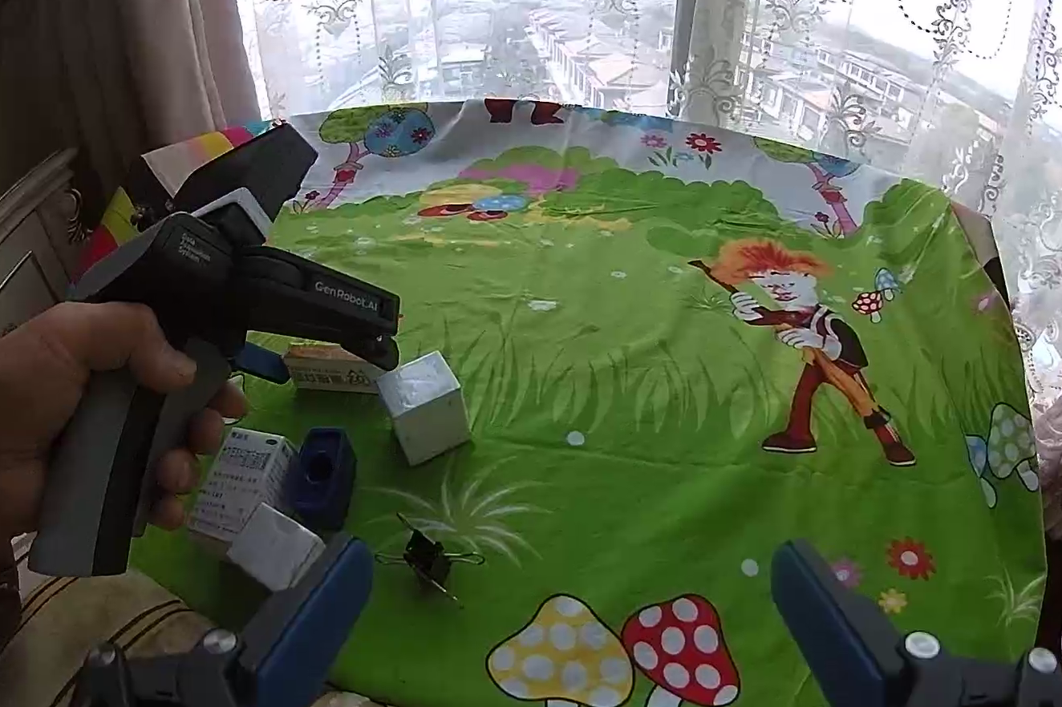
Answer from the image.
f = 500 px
Does the right half of the photo contain more or less of the sharpener than the left half?
1. less 2. more
1
Would the NumPy slice img[:, img.shape[1] // 2:] include the sharpener?
1. yes 2. no
2
